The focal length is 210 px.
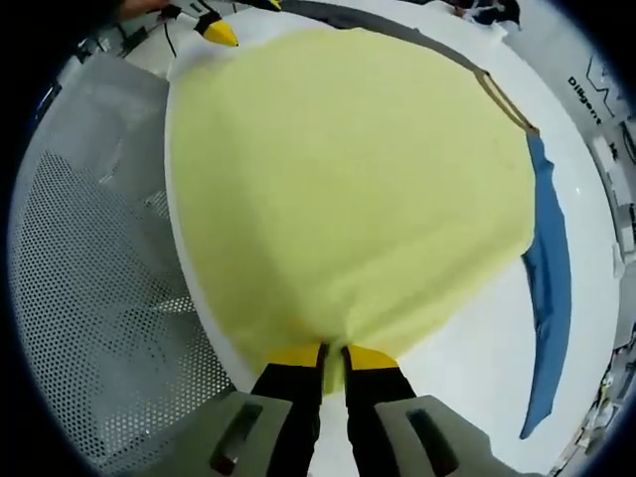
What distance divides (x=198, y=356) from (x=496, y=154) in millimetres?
313

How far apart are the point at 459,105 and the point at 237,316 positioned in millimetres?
277

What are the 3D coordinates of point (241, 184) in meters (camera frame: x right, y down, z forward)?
(-0.060, -0.044, 0.130)

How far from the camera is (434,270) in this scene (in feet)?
0.413

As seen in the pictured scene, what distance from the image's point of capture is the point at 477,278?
124 millimetres

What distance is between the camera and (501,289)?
0.420 ft

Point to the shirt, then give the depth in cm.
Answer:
(348, 179), 13.3 cm

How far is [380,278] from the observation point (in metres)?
0.124

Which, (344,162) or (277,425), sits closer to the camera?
(277,425)

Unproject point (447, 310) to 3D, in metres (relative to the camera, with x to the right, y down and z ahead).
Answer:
(0.079, 0.042, 0.122)

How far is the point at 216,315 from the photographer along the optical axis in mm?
116

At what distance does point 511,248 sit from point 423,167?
0.331 feet

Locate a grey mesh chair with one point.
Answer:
[89,298]

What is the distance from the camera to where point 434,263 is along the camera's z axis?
127mm

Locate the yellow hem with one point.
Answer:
(333, 333)

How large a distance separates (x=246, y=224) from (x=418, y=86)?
0.208 metres

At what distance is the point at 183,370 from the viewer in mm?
106

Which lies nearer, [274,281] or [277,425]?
[277,425]

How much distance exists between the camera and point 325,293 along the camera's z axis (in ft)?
0.398
